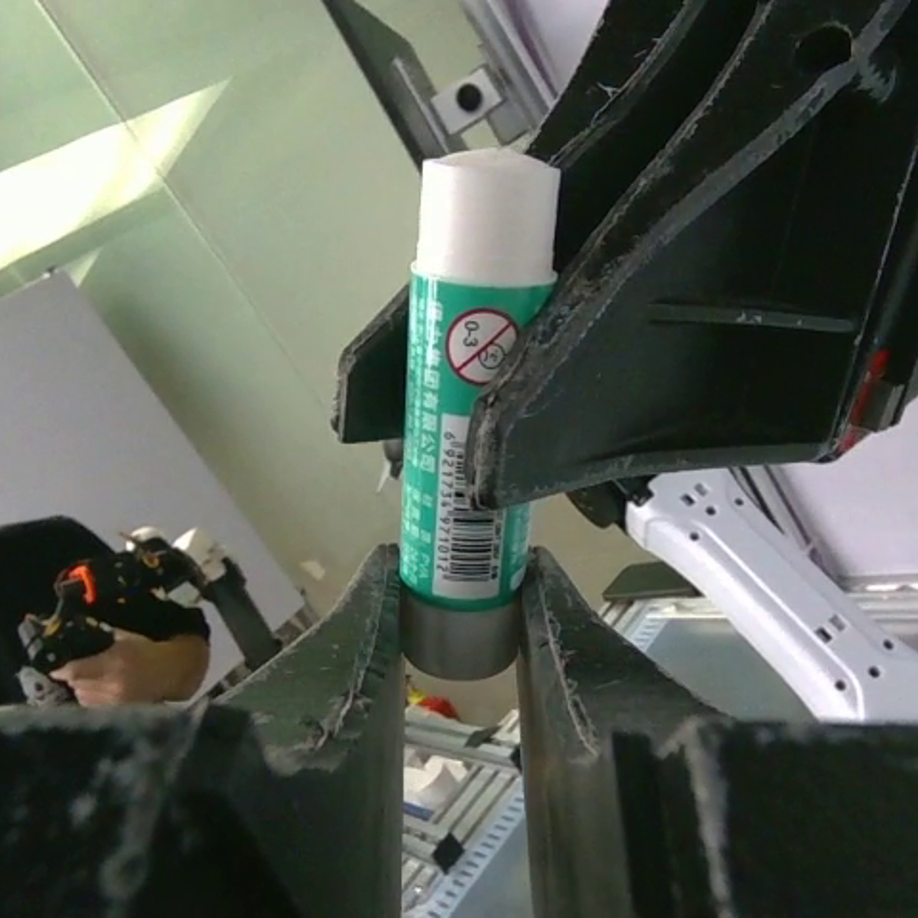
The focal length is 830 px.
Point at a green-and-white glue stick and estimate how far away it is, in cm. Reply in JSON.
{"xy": [488, 205], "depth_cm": 10.0}
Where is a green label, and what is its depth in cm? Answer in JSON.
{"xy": [465, 544], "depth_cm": 11.4}
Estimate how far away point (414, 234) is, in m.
1.133
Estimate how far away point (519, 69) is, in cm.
65.9
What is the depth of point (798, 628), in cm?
43.4
